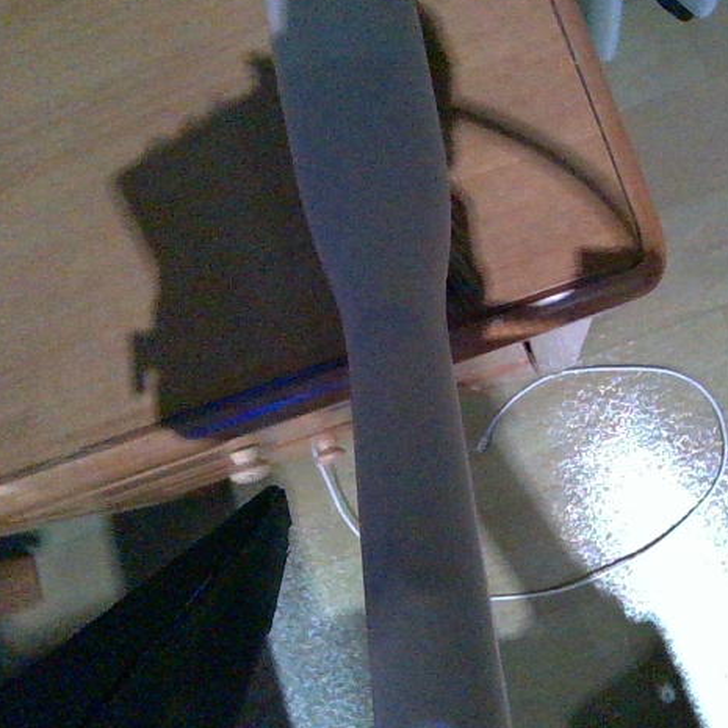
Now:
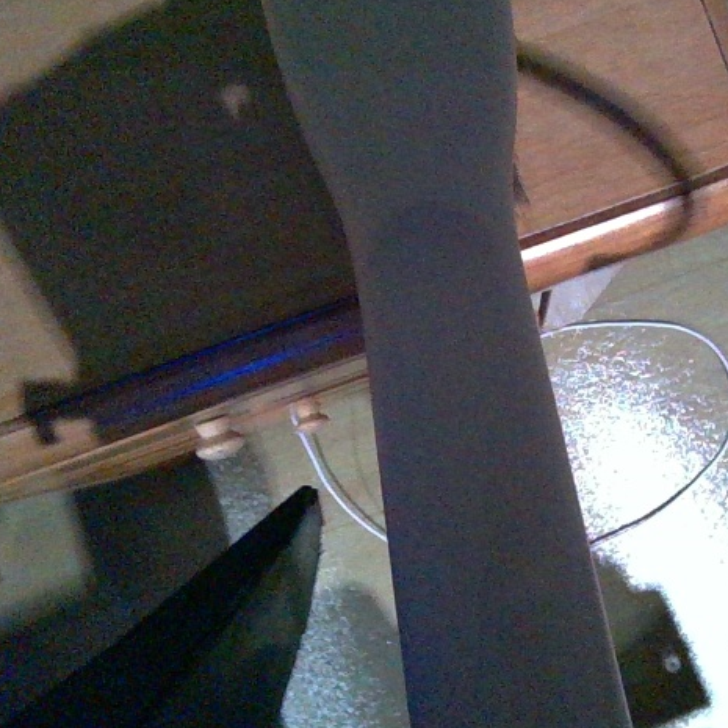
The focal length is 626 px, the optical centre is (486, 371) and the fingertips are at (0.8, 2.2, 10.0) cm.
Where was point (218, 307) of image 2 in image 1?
[257, 360]
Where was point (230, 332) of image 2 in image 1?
[263, 379]
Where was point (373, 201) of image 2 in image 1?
[355, 296]
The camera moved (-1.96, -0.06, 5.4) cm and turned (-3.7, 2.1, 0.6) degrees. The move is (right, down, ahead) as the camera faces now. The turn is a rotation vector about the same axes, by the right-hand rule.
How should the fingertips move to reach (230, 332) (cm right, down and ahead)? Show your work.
In image 1: (263, 379)
Lens distortion: small
Corrected for the turn = (263, 379) rotated by (3.7, -2.1, -0.6) degrees = (236, 341)
Disparity in y = 341 - 332 = 9 px, too small to triangulate
Depth: about 16.1 cm
Right of the camera = (x - centre x) * depth / focal length = (230 - 486) * 16.1 / 626 = -6.6 cm
Down from the camera = (y - centre y) * depth / focal length = (332 - 371) * 16.1 / 626 = -1.0 cm
From the fingertips = (right, down, depth) - fingertips = (-6.6, -1.0, 16.1) - (0.8, 2.2, 10.0) = (-7.4, -3.2, 6.1) cm
Between the fingers? no
